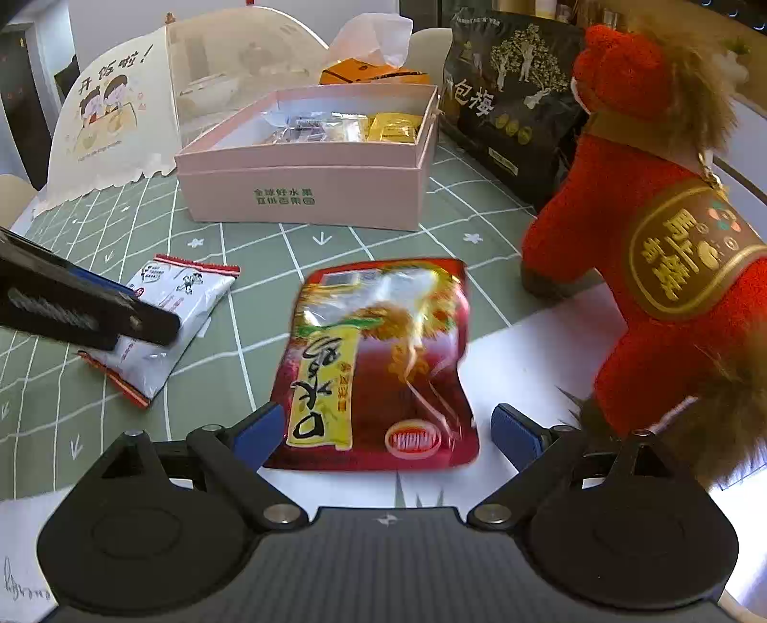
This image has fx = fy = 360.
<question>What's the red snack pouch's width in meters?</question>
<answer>0.085 meters.</answer>
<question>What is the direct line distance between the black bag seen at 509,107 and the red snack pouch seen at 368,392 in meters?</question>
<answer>0.269 meters.</answer>
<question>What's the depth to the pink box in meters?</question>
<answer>0.225 meters.</answer>
